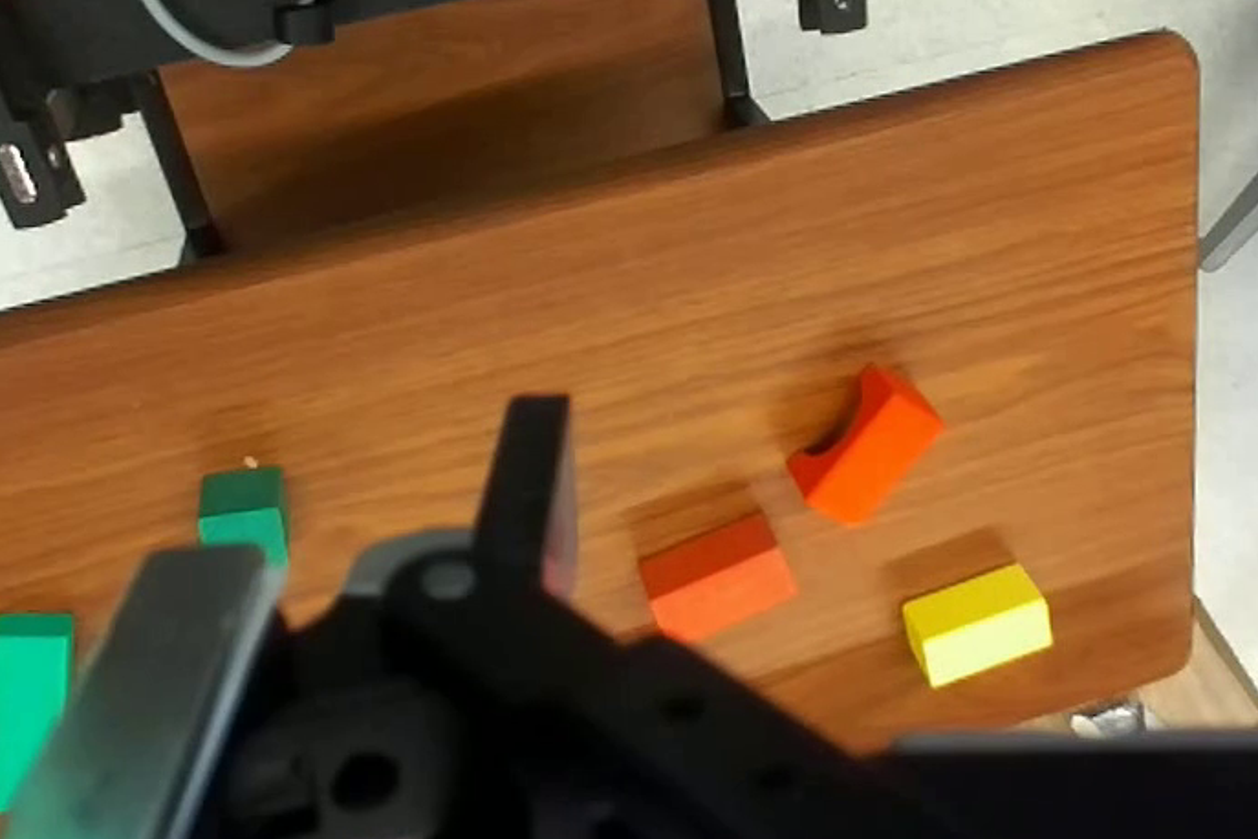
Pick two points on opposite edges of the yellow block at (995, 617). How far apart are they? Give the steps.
Actual span ≈ 6.4 cm
Opposite edges: (913, 647), (1044, 600)
Span in the image = √((1044 - 913)² + (647 - 600)²) = 139 px
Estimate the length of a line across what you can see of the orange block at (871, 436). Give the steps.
Actual span ≈ 6.8 cm
Opposite edges: (813, 508), (912, 388)
Span in the image = √((912 - 813)² + (508 - 388)²) = 156 px
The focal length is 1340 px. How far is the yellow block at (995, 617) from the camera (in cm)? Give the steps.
Distance = focal length · actual span / span in the image = 1340 · 6.4 / 139 = 61.7 cm
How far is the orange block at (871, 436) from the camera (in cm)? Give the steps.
Distance = focal length · actual span / span in the image = 1340 · 6.8 / 156 = 58.4 cm
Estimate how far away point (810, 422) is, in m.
0.578
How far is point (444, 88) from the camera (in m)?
0.871
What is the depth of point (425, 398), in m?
0.534
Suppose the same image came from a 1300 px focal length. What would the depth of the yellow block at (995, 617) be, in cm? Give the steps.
Distance = focal length · actual span / span in the image = 1300 · 6.4 / 139 = 59.9 cm
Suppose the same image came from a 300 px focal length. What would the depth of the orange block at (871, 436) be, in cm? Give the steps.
Distance = focal length · actual span / span in the image = 300 · 6.8 / 156 = 13.1 cm
